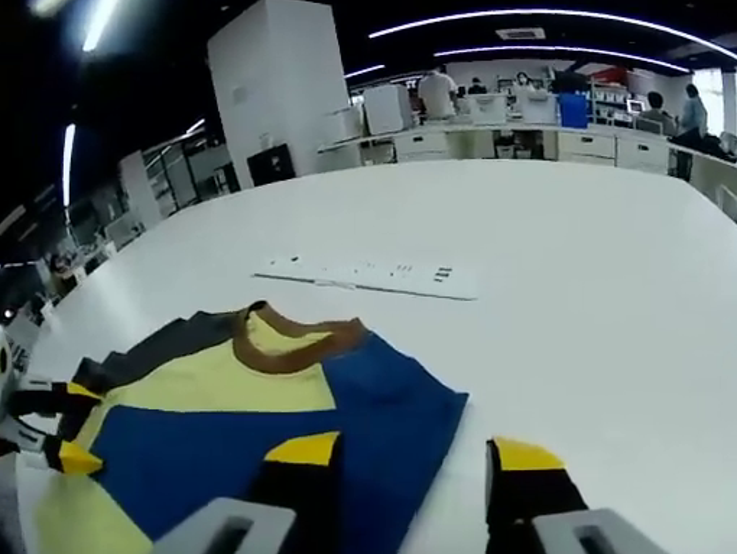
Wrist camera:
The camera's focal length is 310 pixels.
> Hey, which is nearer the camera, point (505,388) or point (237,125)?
point (505,388)
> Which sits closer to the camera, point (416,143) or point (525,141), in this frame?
point (416,143)
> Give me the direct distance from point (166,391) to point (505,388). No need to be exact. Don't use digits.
twenty-eight centimetres
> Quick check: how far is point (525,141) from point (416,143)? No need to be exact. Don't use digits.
two hundred seventy-eight centimetres
